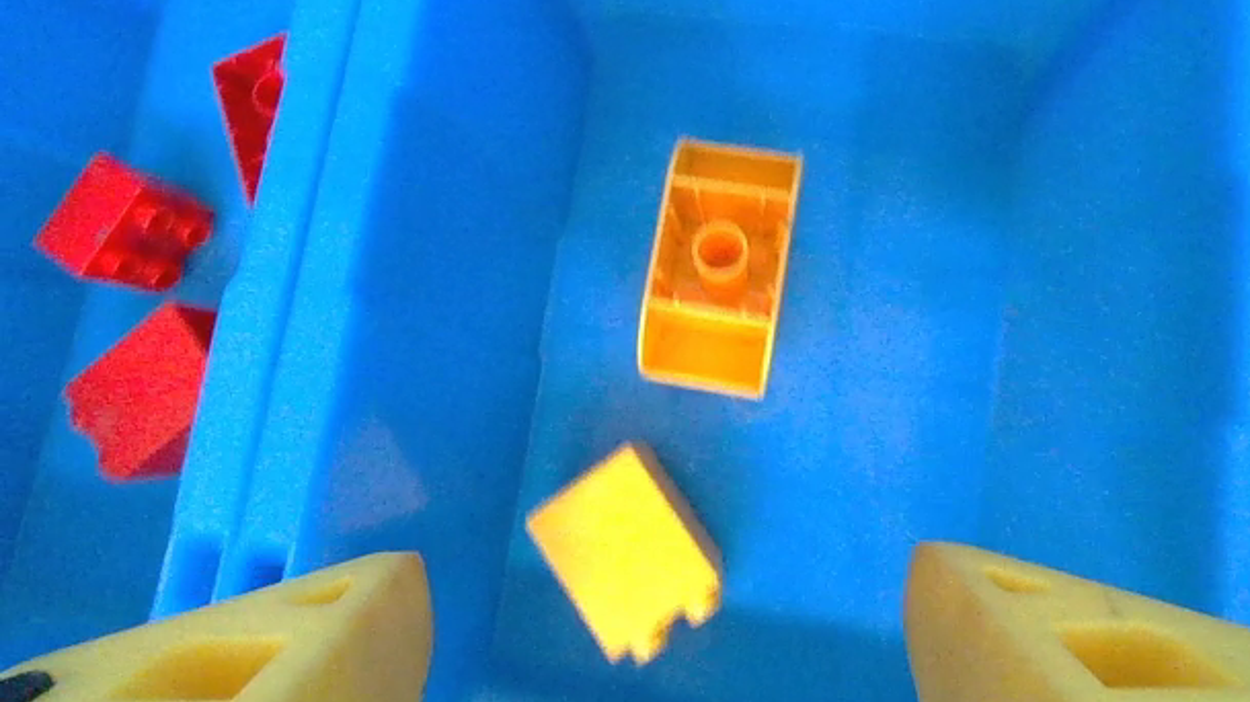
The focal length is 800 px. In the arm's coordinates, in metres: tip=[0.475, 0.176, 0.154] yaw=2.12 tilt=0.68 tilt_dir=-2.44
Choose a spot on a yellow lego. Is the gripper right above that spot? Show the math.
Yellow lego: at (625, 551)
Where the gripper would land: (725, 520)
Offset right in the picture ≈ -0.023 m
Offset up in the picture ≈ -0.005 m
Picture right, in the arm's axes = (cos(yaw), sin(yaw)) = (cos(2.12), sin(2.12)) = (-0.522, 0.853)
Picture up, in the arm's axes = (-sin(yaw), cos(yaw)) = (-0.853, -0.522)
Move = offset right × picture right + offset up × picture up = -0.023 × (-0.522, 0.853) + (-0.005) × (-0.853, -0.522) = (0.016, -0.017) m
Target = tip + move = (0.475, 0.176) + (0.016, -0.017) = (0.491, 0.159) m
Distance to move = √(0.016² + (-0.017)²) = 0.023 m
Lined up (within 0.02 m)? 0.023 ≥ 0.02, so no
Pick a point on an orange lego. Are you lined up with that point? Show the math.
Orange lego: at (715, 269)
Where the gripper would land: (725, 520)
Offset right in the picture ≈ 0.000 m
Offset up in the picture ≈ 0.062 m
Picture right, in the arm's axes = (cos(yaw), sin(yaw)) = (cos(2.12), sin(2.12)) = (-0.522, 0.853)
Picture up, in the arm's axes = (-sin(yaw), cos(yaw)) = (-0.853, -0.522)
Move = offset right × picture right + offset up × picture up = 0.000 × (-0.522, 0.853) + 0.062 × (-0.853, -0.522) = (-0.053, -0.032) m
Target = tip + move = (0.475, 0.176) + (-0.053, -0.032) = (0.422, 0.144) m
Distance to move = √((-0.053)² + (-0.032)²) = 0.062 m
Lined up (within 0.02 m)? 0.062 ≥ 0.02, so no
